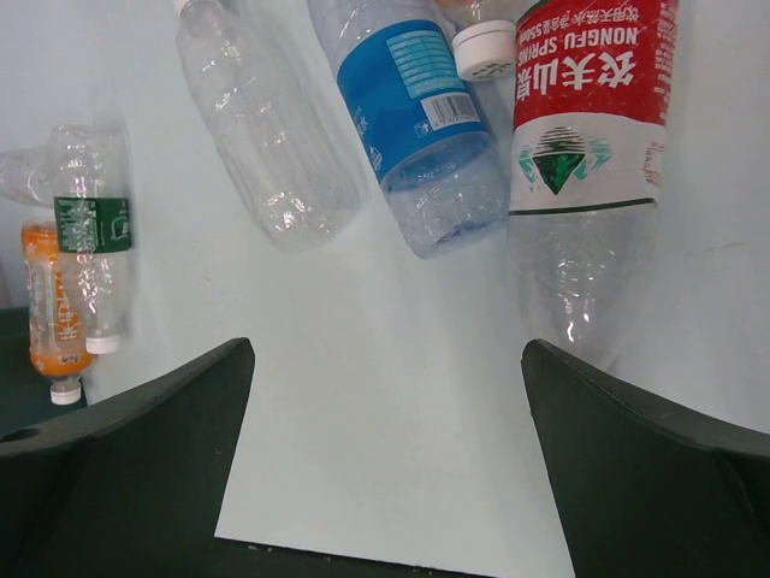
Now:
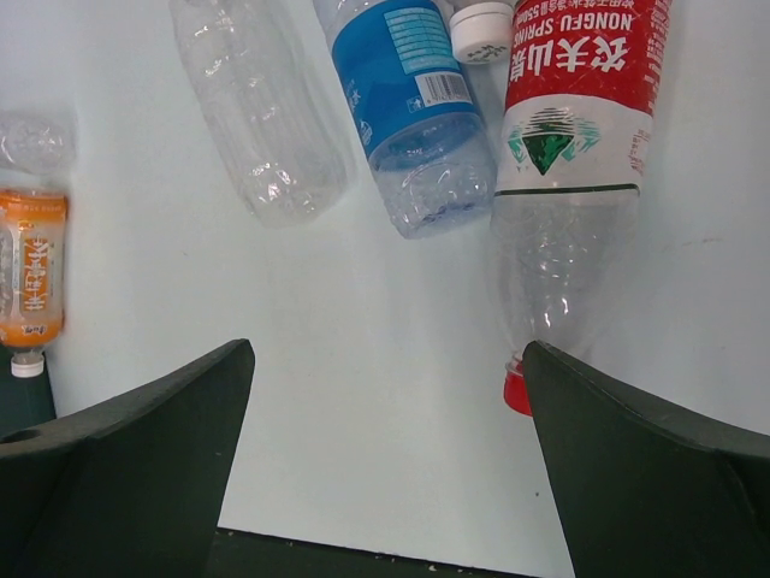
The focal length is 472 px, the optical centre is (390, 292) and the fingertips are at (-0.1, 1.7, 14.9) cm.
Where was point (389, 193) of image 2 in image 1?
[402, 217]
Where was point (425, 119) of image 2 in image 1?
[434, 143]
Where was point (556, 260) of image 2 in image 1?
[575, 279]
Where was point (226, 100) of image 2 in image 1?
[237, 131]
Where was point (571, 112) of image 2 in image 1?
[581, 130]
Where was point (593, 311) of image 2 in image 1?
[617, 324]
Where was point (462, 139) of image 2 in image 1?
[472, 158]
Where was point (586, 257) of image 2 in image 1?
[605, 273]
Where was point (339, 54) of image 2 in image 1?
[345, 83]
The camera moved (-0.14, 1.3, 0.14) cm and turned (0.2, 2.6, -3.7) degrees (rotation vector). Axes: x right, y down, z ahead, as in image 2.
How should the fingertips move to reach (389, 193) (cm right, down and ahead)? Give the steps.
Same point in image 1: (402, 217)
Lens distortion: small
Corrected for the turn = (402, 217) rotated by (-0.2, -2.6, 3.7) degrees = (385, 219)
Disparity in y = 219 - 193 = 26 px
Pixels from centre = 219 - 292 = -73 px
Depth = (focal length · move down - pixels from centre · move ahead) / disparity = (472 · 1.3 - (-73) · 0.14) / 26 = (613.6 - (-10.22)) / 26 = 623.82 / 26 = 24.0 cm
Right of the camera = (x - centre x) · depth / focal length = (389 - 390) · 24.0 / 472 = -0.1 cm
Down from the camera = (y - centre y) · depth / focal length = (193 - 292) · 24.0 / 472 = -5.0 cm
From the fingertips = (right, down, depth) - fingertips = (-0.1, -5.0, 24.0) - (-0.1, 1.7, 14.9) = (0.0, -6.7, 9.1) cm
Between the fingers? no
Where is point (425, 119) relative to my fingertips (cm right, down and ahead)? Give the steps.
Same point in image 1: (434, 143)
Lens distortion: small
Corrected for the turn = (434, 143) rotated by (-0.2, -2.6, 3.7) degrees = (422, 148)
Disparity in y = 148 - 119 = 29 px
Pixels from centre = 148 - 292 = -144 px
Depth = (focal length · move down - pixels from centre · move ahead) / disparity = (472 · 1.3 - (-144) · 0.14) / 29 = (613.6 - (-20.16)) / 29 = 633.76 / 29 = 21.9 cm
Right of the camera = (x - centre x) · depth / focal length = (425 - 390) · 21.9 / 472 = 1.6 cm
Down from the camera = (y - centre y) · depth / focal length = (119 - 292) · 21.9 / 472 = -8.0 cm
From the fingertips = (right, down, depth) - fingertips = (1.6, -8.0, 21.9) - (-0.1, 1.7, 14.9) = (1.7, -9.7, 7.0) cm
Between the fingers? no
